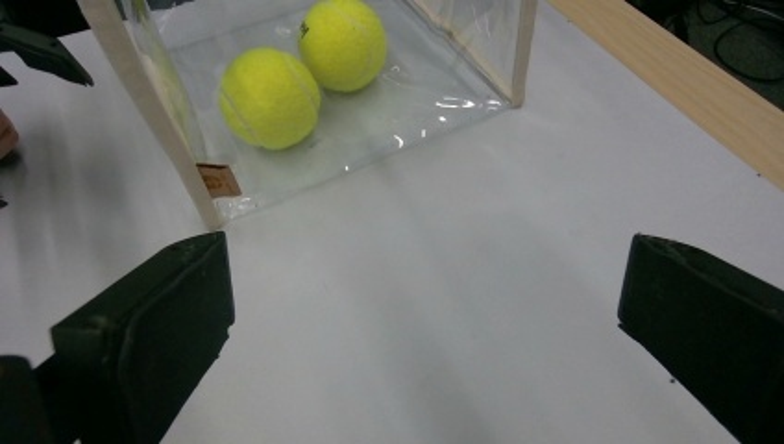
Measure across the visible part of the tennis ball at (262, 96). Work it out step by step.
True span ≈ 6.0 cm
Edges: (221, 90), (318, 106)
Span in pixels = √((318 − 221)² + (106 − 90)²) = 98 px
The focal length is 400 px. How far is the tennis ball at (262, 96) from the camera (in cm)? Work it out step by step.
Depth = focal length × true span ÷ span in pixels = 400 × 6.0 ÷ 98 = 24.5 cm
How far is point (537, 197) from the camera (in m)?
0.27
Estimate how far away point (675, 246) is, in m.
0.08
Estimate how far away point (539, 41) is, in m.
0.35
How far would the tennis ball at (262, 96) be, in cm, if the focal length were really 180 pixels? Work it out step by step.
Depth = focal length × true span ÷ span in pixels = 180 × 6.0 ÷ 98 = 11.0 cm
